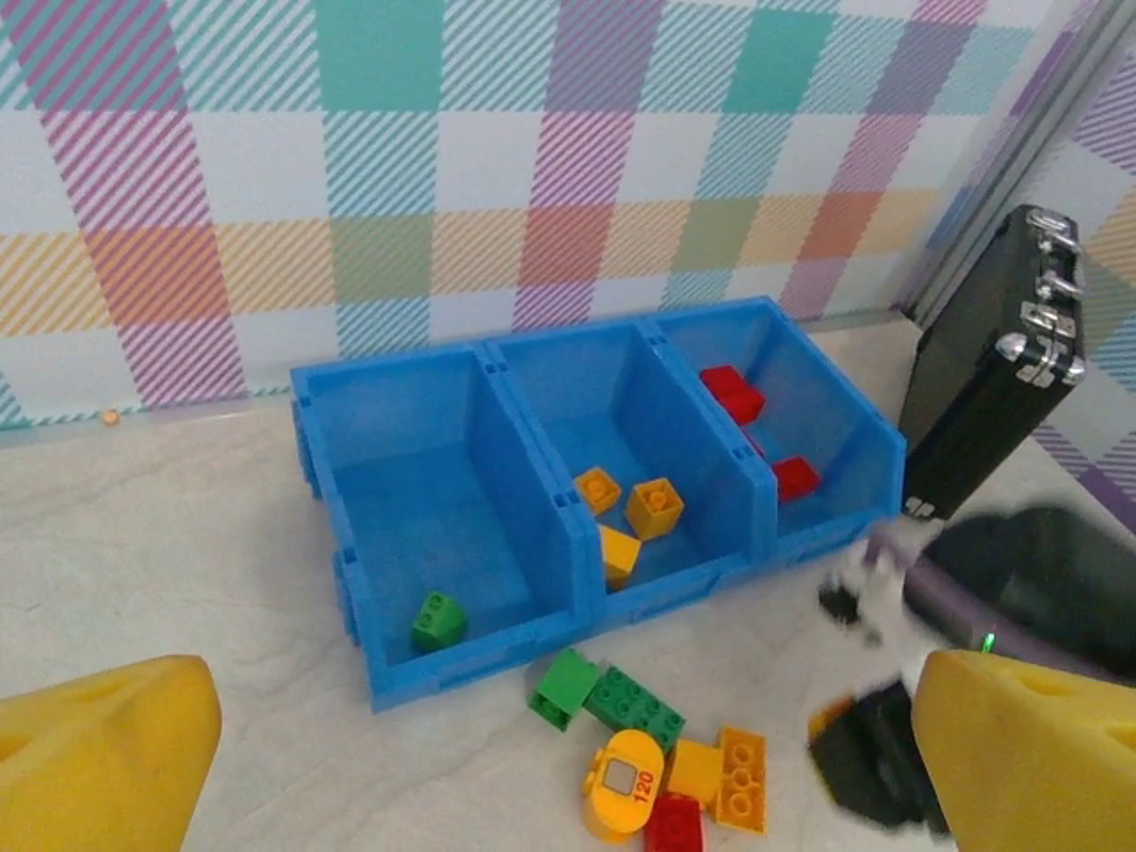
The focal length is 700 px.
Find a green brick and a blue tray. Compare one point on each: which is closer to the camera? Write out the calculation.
Green brick: at (570, 678), depth ~ 47.6 cm
Blue tray: at (444, 453), depth ~ 62.6 cm
Comparison: 47.6 < 62.6
Answer: green brick
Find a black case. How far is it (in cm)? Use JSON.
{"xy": [1000, 355], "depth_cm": 53.9}
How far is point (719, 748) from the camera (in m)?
0.472
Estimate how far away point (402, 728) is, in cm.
46.4
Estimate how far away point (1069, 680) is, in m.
0.079
